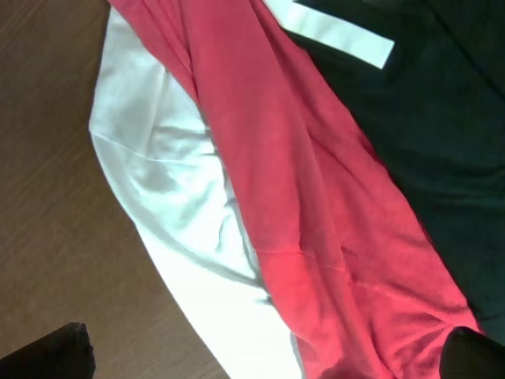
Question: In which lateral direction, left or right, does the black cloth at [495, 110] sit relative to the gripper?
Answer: Right.

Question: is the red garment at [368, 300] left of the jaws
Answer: No.

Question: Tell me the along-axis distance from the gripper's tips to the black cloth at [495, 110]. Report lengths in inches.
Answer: 5.1 inches.

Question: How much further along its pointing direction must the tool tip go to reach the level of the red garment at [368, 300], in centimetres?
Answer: 11.1 centimetres.

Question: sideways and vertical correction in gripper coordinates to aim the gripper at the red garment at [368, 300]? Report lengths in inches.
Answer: 2.4 inches right / 2.9 inches down.

